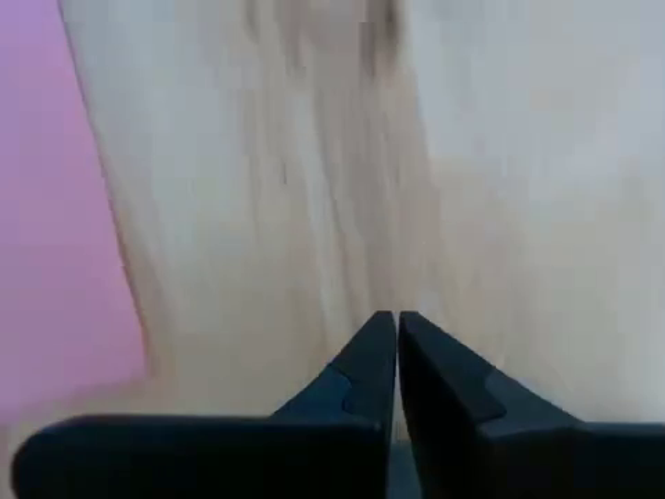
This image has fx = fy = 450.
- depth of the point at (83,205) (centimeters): 13.2
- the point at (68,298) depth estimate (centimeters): 12.9
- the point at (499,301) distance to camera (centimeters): 15.7
